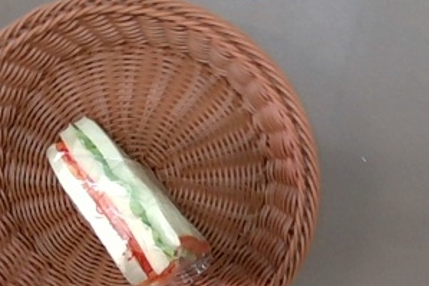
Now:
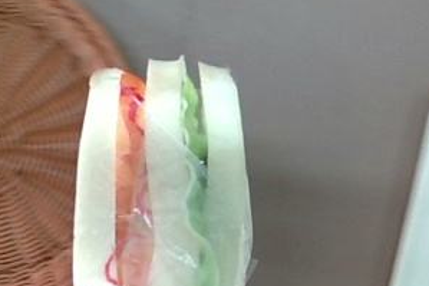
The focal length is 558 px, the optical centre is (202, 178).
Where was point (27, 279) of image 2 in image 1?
out of view
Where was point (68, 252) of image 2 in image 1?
[216, 281]
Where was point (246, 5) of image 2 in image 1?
[406, 48]
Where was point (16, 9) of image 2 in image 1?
[184, 47]
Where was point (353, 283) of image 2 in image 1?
out of view
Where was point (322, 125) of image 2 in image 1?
out of view
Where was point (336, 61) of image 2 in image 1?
out of view
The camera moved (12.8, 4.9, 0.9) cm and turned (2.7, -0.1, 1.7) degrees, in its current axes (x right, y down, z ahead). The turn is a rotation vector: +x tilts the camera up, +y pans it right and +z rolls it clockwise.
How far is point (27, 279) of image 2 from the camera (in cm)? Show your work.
In image 1: out of view, so can't triangulate
Depth by eye: about 46.7 cm
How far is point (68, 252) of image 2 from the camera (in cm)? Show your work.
In image 1: (216, 281)
Lens distortion: small
Corrected for the turn = (216, 281) rotated by (-2.7, 0.1, -1.7) degrees = (221, 308)
Parallax in x = 221 - 68 = 153 px
Pixels from centre = 221 - 202 = 19 px
Depth = (focal length * move right - pixels from centre * move ahead) / parallax = (558 * 12.8 - 19 * 0.9) / 153 = (7142.4 - 17.1) / 153 = 7125.3 / 153 = 46.6 cm
